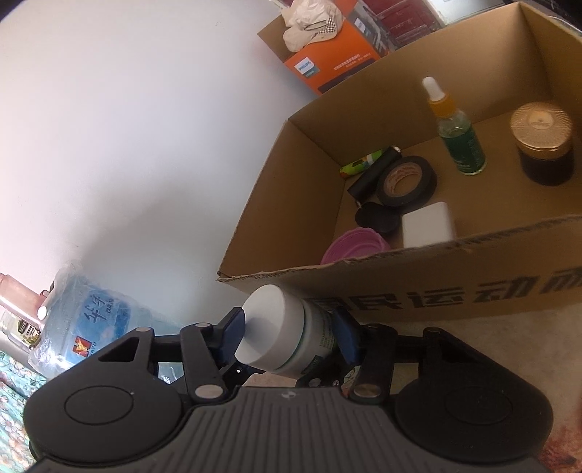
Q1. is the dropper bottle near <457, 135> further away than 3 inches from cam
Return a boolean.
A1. True

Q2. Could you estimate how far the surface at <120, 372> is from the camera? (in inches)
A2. 2.2 inches

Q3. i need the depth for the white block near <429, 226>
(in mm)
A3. 196 millimeters

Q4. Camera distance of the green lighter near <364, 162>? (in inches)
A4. 12.4 inches

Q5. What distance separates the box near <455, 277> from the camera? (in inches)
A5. 4.1 inches

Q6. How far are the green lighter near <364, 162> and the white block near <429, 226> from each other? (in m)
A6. 0.149 meters

